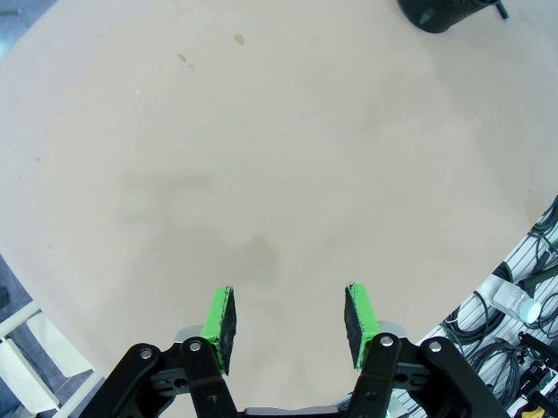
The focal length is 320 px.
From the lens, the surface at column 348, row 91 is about 308 millimeters away.
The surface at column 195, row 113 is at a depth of 295 millimeters.
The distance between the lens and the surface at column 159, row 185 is 302 millimeters.
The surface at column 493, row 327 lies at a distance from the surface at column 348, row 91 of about 572 millimeters.
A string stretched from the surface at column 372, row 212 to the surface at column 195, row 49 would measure 244 millimeters.
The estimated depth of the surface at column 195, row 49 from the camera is 284 millimeters.
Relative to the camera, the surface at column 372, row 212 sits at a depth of 331 millimeters.
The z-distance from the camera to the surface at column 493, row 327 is 539 millimeters.
